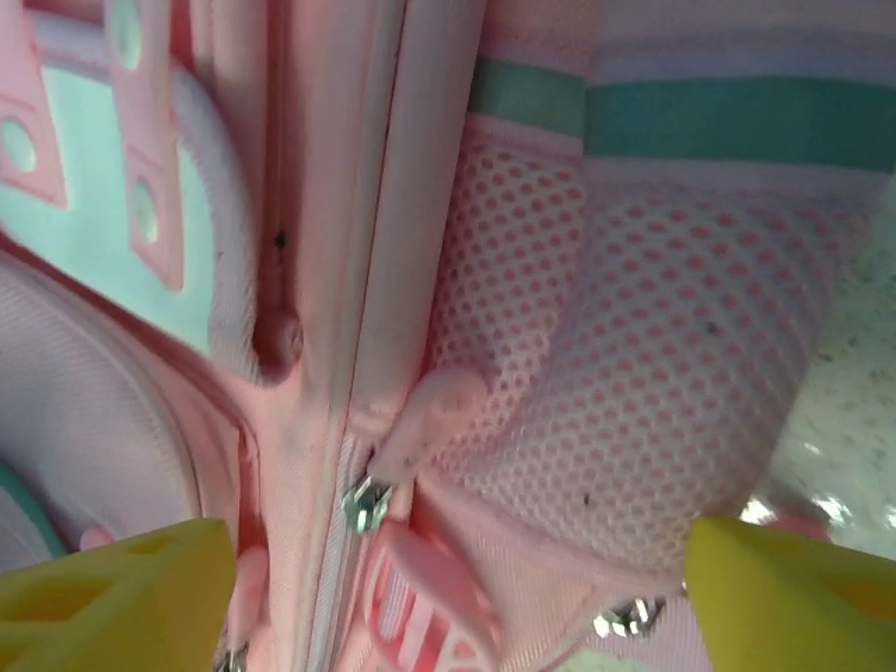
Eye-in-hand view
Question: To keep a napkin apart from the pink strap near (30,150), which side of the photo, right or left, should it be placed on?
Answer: right

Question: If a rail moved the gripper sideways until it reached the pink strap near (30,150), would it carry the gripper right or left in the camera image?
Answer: left

